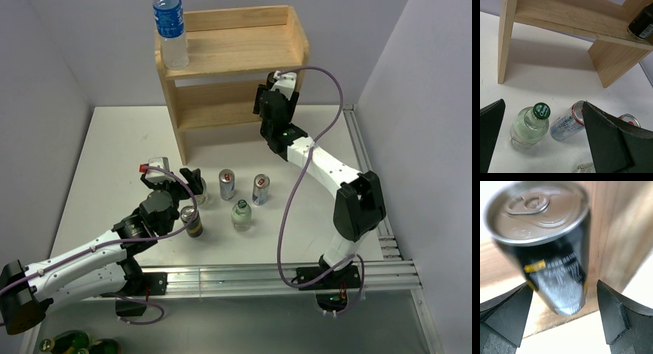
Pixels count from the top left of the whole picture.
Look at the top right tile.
Operator: how far in front of the tool tip is the green-capped bottle near (530, 125), along the approach
Give it in millimeters. Digits only.
Robot: 16
Operator: The green-capped bottle near (530, 125) sideways from the fingers: how far (millimeters)? Digits only. Use signs: + is right.
Robot: -24
